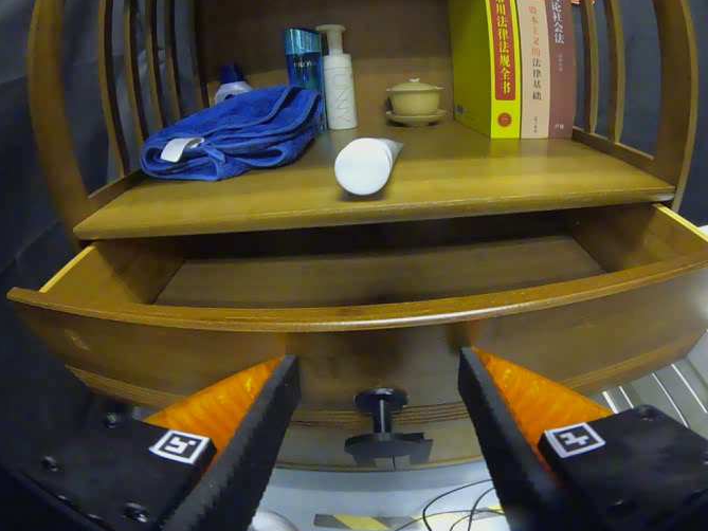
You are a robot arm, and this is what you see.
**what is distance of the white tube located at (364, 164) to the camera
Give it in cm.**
22.3

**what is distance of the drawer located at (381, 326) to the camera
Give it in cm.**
13.4

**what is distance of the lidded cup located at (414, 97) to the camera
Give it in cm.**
43.5

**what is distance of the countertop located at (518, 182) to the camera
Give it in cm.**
24.7

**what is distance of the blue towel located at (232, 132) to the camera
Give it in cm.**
30.1

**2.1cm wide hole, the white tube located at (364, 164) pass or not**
No.

